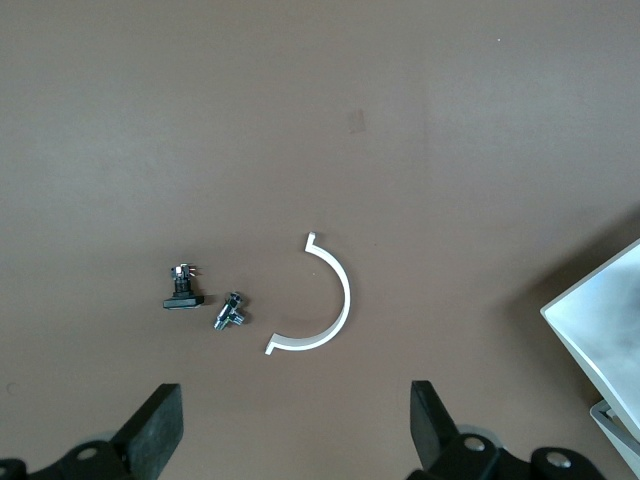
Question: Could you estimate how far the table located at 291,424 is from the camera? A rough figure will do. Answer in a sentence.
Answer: Relative to the camera, the table located at 291,424 sits at a depth of 0.62 m.

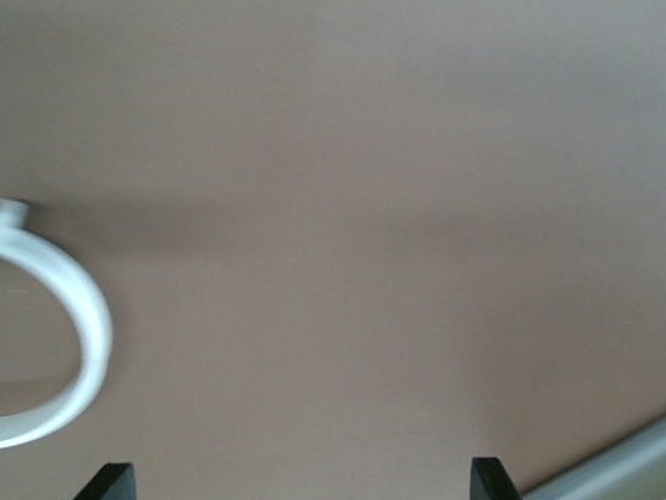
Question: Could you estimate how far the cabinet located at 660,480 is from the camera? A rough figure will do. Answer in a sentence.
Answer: Relative to the camera, the cabinet located at 660,480 sits at a depth of 0.53 m.

